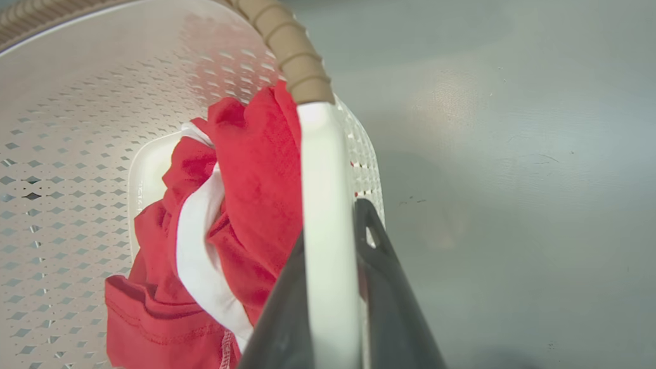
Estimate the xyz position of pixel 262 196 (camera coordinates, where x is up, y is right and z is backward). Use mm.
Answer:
(-6, -30, -148)

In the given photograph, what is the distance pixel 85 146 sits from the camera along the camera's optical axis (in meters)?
0.27

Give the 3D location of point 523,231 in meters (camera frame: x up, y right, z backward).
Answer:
(-0.048, 0.203, -0.303)

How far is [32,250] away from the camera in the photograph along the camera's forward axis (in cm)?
25.0

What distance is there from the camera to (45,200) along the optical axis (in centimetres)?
25.9

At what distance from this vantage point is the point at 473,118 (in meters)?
0.32

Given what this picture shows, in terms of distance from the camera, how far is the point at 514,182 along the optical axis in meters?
0.31

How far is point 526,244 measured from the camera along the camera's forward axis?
302 mm

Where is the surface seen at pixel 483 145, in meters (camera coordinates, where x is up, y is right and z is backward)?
(0.042, 0.164, -0.317)

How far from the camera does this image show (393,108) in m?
0.34

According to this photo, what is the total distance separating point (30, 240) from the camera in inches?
9.83

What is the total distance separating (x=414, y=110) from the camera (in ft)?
1.10
